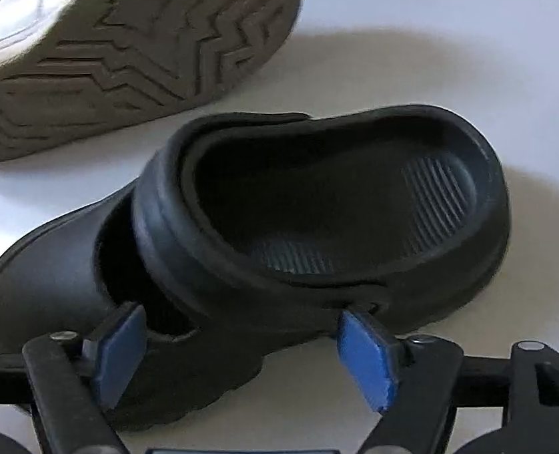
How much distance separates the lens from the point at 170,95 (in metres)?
0.299

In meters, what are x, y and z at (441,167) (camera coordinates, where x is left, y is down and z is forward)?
(-0.063, -0.022, 0.183)

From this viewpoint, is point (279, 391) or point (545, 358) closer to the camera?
point (545, 358)

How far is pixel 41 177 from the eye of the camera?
1.064 ft

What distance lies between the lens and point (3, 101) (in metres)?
0.281

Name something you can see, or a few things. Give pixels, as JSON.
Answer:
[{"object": "black clog", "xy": [317, 211]}]

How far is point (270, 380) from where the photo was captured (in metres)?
0.231

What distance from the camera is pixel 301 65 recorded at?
30.8cm

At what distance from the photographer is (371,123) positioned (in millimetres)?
182

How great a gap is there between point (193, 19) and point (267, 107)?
7.5cm

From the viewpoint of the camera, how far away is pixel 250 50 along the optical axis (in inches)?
10.86

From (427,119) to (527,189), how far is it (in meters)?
0.096

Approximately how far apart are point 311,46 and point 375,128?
154 mm

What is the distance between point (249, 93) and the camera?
1.010ft

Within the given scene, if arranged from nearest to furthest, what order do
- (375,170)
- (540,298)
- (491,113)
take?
(375,170) < (540,298) < (491,113)

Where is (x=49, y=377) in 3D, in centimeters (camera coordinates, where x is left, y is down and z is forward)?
(3.9, 2.7, 7.6)

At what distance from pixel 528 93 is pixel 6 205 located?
36.0cm

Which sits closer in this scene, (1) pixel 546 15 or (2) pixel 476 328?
(2) pixel 476 328
